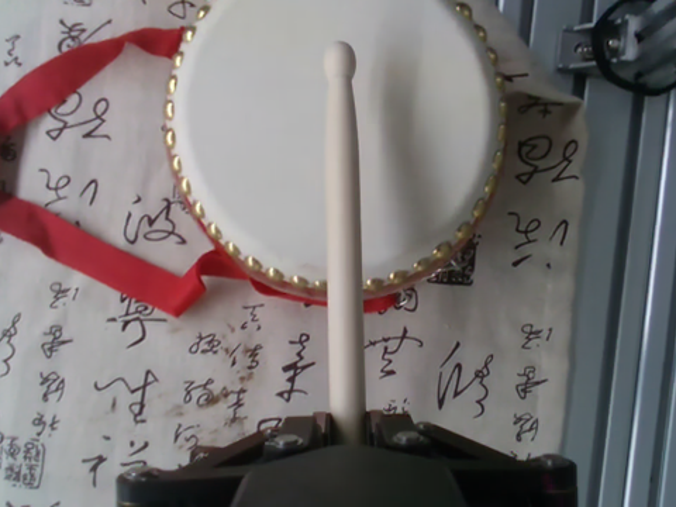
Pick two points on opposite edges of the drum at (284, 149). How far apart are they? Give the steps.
True size ≈ 16.0 cm
Edges: (168, 149), (502, 149)
Size in pixels = 502 − 168 = 334 px
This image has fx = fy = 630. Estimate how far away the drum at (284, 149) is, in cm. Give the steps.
Distance = focal length × true size / size in pixels = 630 × 16.0 / 334 = 30.2 cm
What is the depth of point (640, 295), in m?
0.42
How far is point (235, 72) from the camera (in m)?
0.30
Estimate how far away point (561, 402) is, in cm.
41.2
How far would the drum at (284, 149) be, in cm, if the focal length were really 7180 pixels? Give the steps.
Distance = focal length × true size / size in pixels = 7180 × 16.0 / 334 = 344.0 cm
